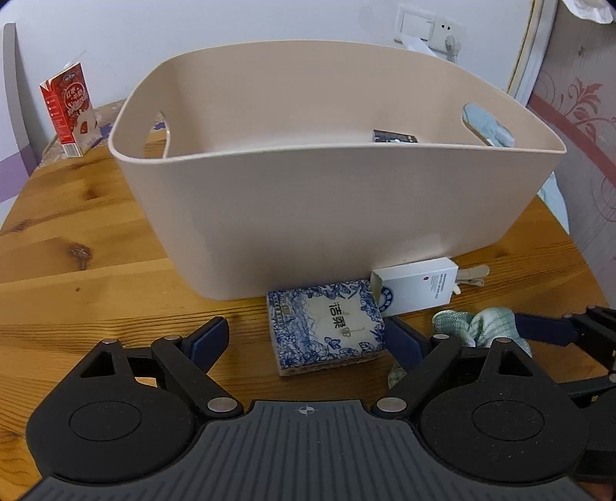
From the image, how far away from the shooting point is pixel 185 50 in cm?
39.1

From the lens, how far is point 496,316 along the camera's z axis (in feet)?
0.432

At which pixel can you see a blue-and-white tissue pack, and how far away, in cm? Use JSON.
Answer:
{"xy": [327, 323], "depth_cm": 15.2}

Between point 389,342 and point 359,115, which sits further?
point 359,115

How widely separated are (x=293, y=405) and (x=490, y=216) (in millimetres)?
167

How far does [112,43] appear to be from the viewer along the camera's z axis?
32.3cm

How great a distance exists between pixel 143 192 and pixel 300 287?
0.102 metres

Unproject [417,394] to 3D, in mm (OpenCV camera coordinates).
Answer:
(28, 37, 64)

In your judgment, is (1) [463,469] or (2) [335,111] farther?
(2) [335,111]

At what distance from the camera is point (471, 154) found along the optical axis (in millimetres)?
101

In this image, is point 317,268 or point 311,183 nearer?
point 311,183

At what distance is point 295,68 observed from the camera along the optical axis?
9.15 inches

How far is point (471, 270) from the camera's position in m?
0.193

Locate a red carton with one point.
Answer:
[69,108]

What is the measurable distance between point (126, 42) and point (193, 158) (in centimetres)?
52.7

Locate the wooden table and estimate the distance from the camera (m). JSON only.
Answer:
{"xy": [77, 269], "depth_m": 0.185}

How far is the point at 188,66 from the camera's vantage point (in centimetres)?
19.5

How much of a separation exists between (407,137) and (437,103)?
2.27 inches

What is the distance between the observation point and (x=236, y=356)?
15.9cm

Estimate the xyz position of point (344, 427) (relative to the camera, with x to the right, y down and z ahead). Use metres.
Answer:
(0.008, 0.038, 0.054)

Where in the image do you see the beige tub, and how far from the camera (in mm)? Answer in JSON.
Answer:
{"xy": [327, 216], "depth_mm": 116}
